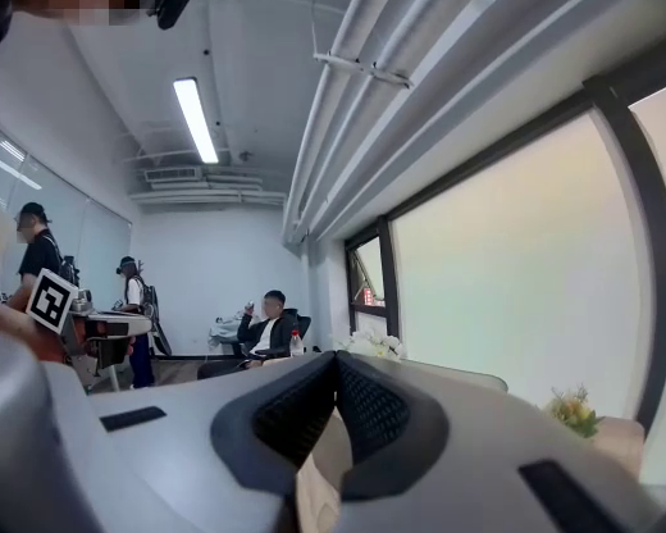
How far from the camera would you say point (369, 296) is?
2.307m

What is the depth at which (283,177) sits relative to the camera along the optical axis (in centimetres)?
300.9

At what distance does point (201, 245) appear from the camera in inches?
110.23

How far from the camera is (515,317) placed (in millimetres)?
704

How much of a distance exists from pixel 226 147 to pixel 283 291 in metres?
2.318

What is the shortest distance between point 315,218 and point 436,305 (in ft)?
5.343

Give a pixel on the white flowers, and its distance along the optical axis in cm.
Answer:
(370,342), 42.9 cm

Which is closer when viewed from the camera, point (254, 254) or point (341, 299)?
point (341, 299)

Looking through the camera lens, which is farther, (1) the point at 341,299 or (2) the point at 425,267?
(1) the point at 341,299

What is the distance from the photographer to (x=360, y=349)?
1.371ft

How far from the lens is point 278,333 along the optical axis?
1568 millimetres

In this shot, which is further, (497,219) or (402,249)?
(402,249)

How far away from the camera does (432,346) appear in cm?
124.0

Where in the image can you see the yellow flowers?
[574,411]

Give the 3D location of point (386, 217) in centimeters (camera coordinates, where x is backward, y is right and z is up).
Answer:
(-165.3, 47.4, 43.9)

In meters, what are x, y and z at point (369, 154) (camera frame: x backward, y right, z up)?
(-1.145, 0.238, 0.737)

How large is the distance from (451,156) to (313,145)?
764 mm

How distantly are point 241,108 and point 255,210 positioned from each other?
5.538 ft

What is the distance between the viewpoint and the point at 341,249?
249.9 cm
